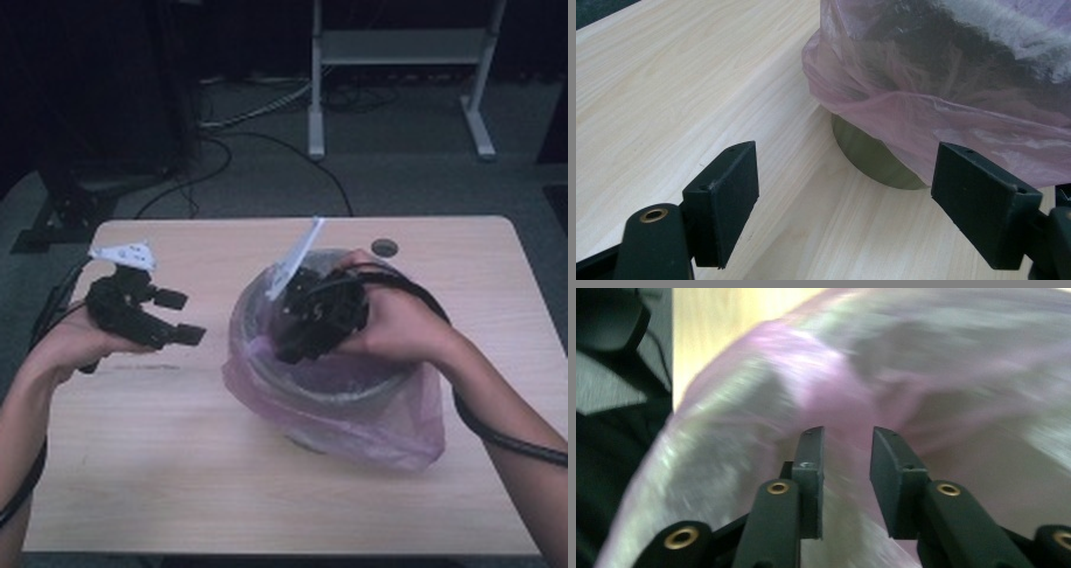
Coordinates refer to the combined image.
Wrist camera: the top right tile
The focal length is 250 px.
Input: How distant is the point at (987, 259) from the pink bag @ (950, 116) in mm?
Output: Around 75 millimeters.
Input: In this picture, how far from the camera is the pink bag @ (950, 116) in mm?
Output: Around 129 millimeters.
Input: What's the straight distance from the point at (973, 261) over to the point at (893, 31) in mm?
Output: Around 238 millimeters.
Input: How far does the point at (973, 261) lie from the point of view of this shot in mm?
Output: Around 245 millimeters.
Input: Please compare the point at (920, 92) and the point at (987, 259) and say which is nearer to the camera.
Output: The point at (987, 259).
Input: For this image, determine the depth of the point at (842, 264). Answer in mm.
Output: Around 224 millimeters.
